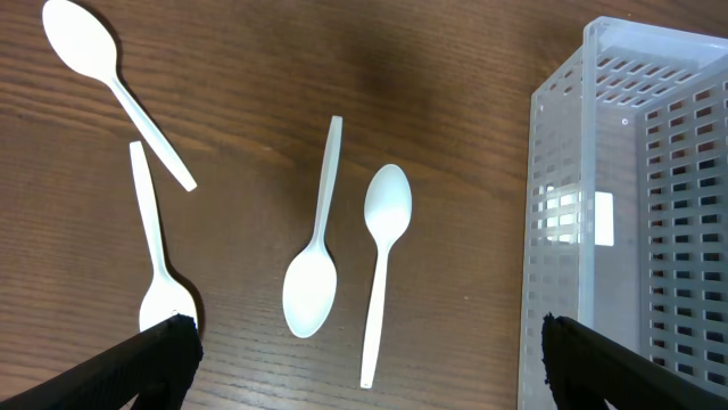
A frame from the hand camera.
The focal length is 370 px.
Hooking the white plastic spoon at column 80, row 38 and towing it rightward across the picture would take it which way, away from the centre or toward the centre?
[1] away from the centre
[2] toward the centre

[2] toward the centre

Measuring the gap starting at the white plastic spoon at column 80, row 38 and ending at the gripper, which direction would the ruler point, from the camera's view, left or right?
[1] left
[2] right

[2] right

